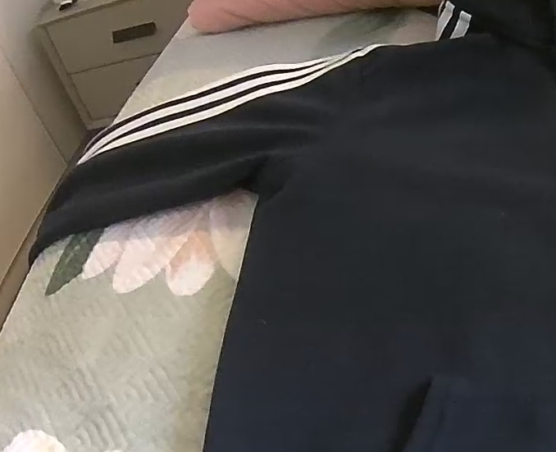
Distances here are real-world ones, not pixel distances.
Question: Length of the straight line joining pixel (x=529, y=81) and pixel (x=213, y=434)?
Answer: 405 millimetres.

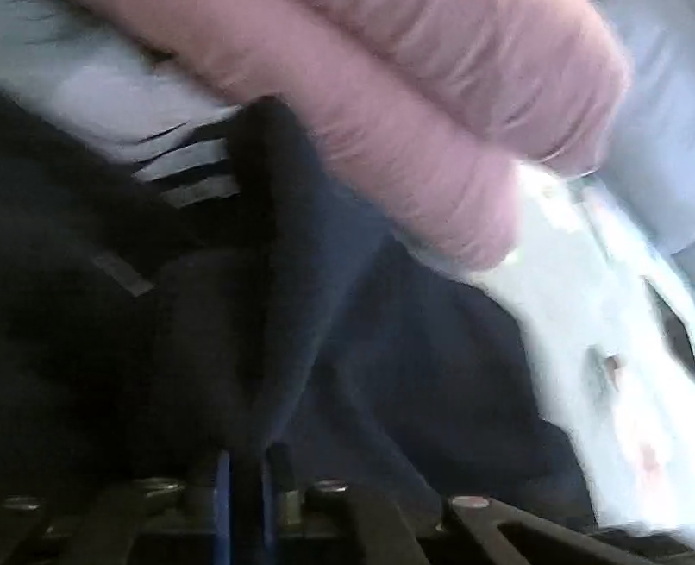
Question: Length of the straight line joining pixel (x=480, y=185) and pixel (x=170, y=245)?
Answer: 298 millimetres.

